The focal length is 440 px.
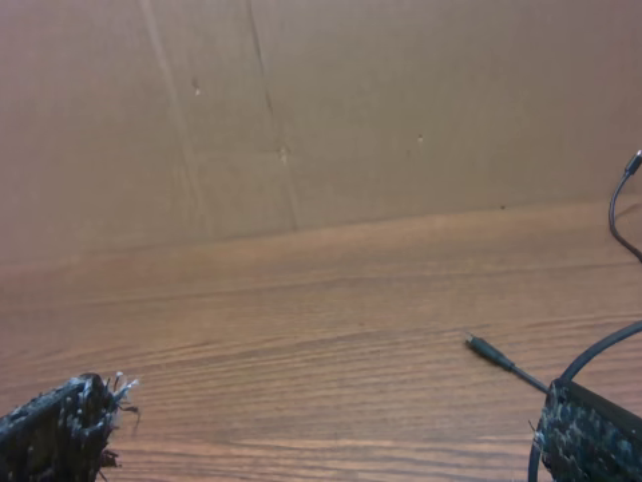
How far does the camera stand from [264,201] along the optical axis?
0.645 meters

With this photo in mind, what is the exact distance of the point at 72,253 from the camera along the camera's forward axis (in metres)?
0.744

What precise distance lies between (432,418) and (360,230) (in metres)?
0.336

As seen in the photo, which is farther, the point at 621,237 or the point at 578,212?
the point at 578,212

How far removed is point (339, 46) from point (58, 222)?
1.755 feet

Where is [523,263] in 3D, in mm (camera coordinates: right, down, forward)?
(217, 24, 457)

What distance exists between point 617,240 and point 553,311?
0.153 metres

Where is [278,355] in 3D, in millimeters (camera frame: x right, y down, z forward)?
(-39, 106, 404)

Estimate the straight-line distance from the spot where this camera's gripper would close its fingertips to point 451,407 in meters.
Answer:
0.251

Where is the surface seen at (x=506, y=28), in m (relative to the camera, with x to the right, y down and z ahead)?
(0.217, -0.248, 0.498)

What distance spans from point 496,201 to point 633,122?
0.183 metres

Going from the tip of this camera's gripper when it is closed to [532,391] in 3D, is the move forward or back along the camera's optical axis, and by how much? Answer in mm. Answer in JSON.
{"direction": "forward", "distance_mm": 214}

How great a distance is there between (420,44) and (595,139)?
0.251 metres

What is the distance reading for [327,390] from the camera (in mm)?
352

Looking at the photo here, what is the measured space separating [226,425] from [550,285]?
32.0 cm

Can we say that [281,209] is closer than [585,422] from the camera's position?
No

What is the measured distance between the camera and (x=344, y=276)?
505 mm

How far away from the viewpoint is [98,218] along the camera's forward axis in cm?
70.6

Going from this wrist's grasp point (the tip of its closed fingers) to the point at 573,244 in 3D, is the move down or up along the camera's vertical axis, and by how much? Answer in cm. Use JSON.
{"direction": "up", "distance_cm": 3.1}

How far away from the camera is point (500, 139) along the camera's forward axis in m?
0.553

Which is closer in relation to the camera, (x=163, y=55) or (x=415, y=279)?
(x=415, y=279)

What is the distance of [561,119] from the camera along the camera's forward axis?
0.529m

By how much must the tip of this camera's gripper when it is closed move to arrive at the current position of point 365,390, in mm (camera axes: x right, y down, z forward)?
(33, 84, 249)

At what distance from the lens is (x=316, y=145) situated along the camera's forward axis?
23.50 inches

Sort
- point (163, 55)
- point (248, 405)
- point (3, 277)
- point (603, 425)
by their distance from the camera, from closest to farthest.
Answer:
point (603, 425) < point (248, 405) < point (163, 55) < point (3, 277)

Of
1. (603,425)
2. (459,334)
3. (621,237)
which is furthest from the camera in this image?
(621,237)

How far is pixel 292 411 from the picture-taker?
339mm
